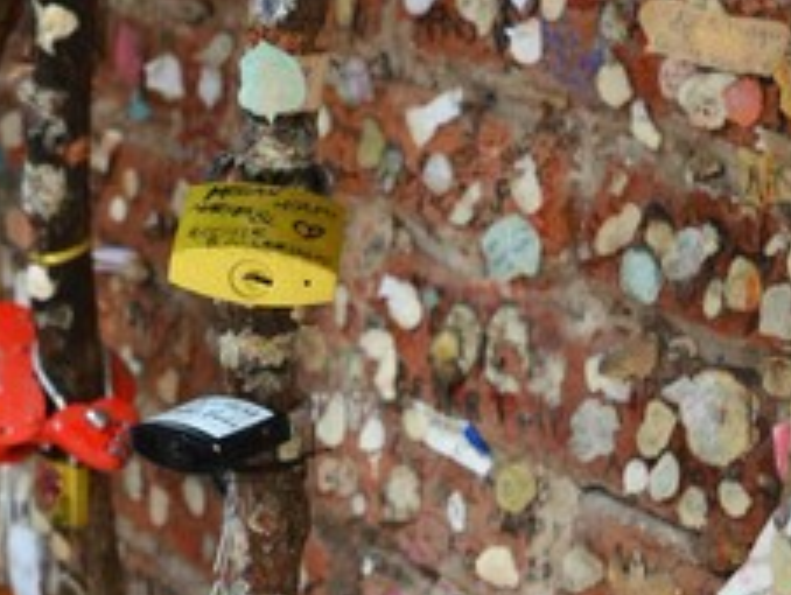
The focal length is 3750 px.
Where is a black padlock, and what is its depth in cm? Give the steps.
Location: (211, 435)
Edges: (134, 442), (292, 425)
Span in the image = sqrt((292 - 134)^2 + (442 - 425)^2) = 159 px
Actual span ≈ 3.9 cm
Distance = focal length * actual span / span in the image = 3750 * 3.9 / 159 = 92.0 cm
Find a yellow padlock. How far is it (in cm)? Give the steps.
Location: (257, 243)
Edges: (173, 239), (341, 250)
Span in the image = sqrt((341 - 173)^2 + (250 - 239)^2) = 168 px
Actual span ≈ 4.2 cm
Distance = focal length * actual span / span in the image = 3750 * 4.2 / 168 = 93.8 cm
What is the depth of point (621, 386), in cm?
92.6
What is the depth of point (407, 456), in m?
1.008
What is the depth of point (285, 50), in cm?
93.6
